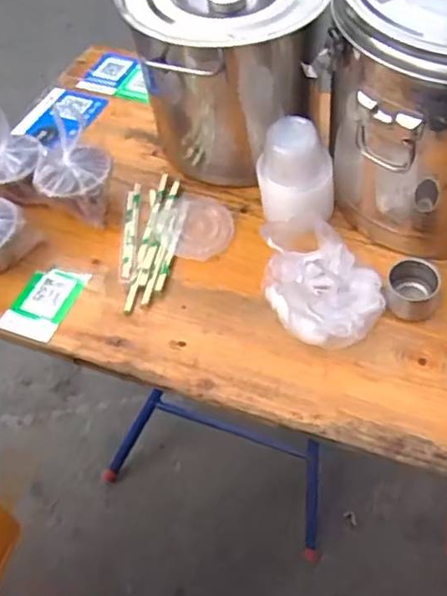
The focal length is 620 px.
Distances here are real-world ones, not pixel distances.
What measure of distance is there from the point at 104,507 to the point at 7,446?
31.0 centimetres

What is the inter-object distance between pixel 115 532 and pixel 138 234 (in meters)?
0.790

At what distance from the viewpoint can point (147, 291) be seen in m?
0.925

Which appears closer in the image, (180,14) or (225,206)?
(180,14)

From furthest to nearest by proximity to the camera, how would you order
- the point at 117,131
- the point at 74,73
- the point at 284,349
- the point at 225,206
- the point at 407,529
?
the point at 407,529, the point at 74,73, the point at 117,131, the point at 225,206, the point at 284,349

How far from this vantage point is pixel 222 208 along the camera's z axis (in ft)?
3.300

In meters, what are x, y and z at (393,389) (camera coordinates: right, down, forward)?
(0.217, 0.111, 0.805)

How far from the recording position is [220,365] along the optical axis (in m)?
0.859

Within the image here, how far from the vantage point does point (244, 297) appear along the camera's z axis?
0.912 meters

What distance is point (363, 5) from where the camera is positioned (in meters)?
0.659

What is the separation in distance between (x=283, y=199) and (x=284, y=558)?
87.0 centimetres

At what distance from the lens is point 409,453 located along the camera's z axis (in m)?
0.768

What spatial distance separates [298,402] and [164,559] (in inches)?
32.12

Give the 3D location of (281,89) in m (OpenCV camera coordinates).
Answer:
(0.087, -0.323, 0.918)

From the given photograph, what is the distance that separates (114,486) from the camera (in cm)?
155.7

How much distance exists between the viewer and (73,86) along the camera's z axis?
122.6cm

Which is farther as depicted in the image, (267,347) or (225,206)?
(225,206)

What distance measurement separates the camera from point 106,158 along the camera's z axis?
98.8 cm

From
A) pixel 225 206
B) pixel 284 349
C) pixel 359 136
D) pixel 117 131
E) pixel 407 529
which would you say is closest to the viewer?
pixel 359 136

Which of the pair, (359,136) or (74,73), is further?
(74,73)

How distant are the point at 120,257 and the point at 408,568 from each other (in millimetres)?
922

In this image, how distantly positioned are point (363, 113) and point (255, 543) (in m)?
1.044

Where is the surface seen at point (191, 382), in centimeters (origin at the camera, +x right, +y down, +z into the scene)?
(-3.5, 9.9, 85.5)
